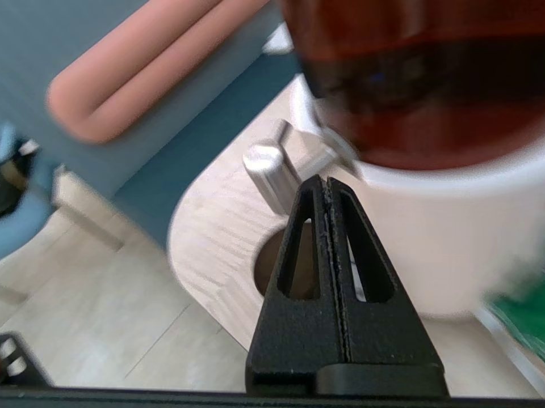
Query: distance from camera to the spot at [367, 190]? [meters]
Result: About 0.217 meters from the camera.
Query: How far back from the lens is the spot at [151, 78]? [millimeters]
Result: Looks like 1068 millimeters.
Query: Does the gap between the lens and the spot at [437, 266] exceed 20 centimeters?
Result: Yes.
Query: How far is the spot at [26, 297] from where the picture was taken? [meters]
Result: That's 1.772 meters.
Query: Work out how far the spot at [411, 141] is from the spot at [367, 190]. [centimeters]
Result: 3.9 centimeters
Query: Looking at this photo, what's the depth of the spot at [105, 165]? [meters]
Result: About 1.122 meters.
